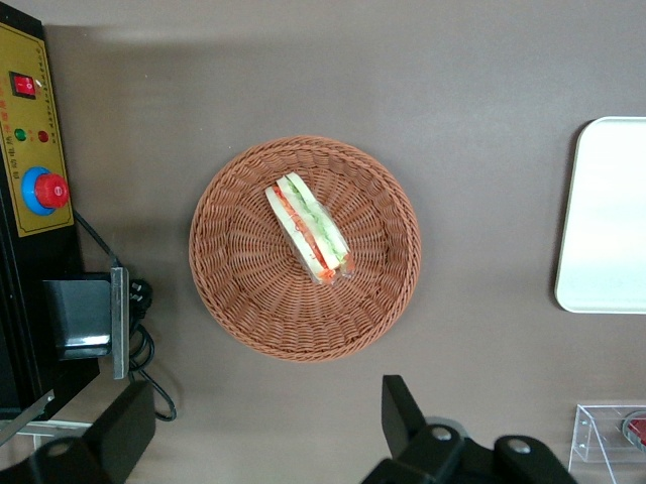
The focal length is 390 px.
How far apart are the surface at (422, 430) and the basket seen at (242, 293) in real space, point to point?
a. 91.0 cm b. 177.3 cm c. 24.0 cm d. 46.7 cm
d
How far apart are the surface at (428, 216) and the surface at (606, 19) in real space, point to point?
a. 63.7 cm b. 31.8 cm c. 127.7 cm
b
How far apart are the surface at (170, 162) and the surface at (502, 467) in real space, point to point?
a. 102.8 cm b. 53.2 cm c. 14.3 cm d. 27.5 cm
b
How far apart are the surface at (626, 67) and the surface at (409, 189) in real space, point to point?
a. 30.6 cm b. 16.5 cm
a
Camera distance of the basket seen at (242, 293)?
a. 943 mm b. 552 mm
b
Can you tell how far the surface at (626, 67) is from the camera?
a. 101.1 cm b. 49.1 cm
b
